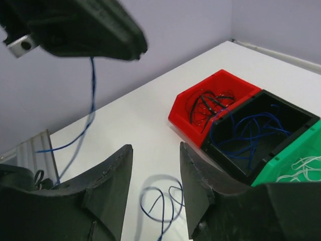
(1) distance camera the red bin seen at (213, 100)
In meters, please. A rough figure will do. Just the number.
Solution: 0.46
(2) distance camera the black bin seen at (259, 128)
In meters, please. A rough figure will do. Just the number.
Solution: 0.43
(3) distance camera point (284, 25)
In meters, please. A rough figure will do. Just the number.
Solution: 0.59
